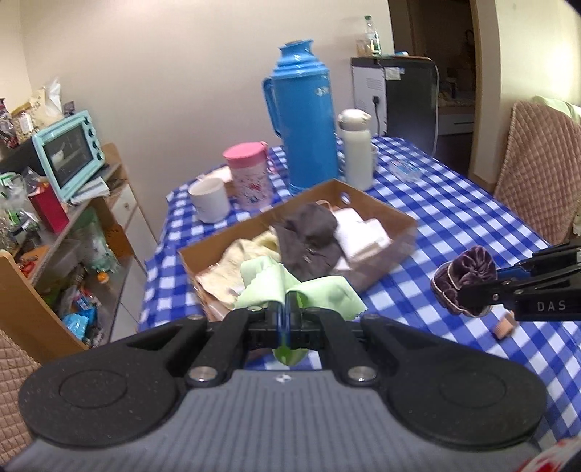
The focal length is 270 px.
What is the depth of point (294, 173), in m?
0.615
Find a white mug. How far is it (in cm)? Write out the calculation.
Position in the image: (208, 195)
Edges: (195, 206), (226, 193)
Size in the image = sqrt((226 - 195)^2 + (206 - 193)^2) = 34 px
Physical size ≈ 7.5 cm
Depth = focal length * physical size / size in the image = 270 * 7.5 / 34 = 59.6 cm
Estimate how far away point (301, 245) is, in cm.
39.1
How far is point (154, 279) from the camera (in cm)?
49.8
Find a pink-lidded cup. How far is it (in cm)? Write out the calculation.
Position in the image: (247, 159)
Edges: (232, 181), (267, 170)
Size in the image = sqrt((267 - 232)^2 + (181 - 170)^2) = 37 px
Physical size ≈ 8.1 cm
Depth = focal length * physical size / size in the image = 270 * 8.1 / 37 = 59.1 cm
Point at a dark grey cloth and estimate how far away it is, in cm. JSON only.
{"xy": [309, 246], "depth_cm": 40.2}
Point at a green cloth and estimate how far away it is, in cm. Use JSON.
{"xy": [267, 279], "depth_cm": 15.4}
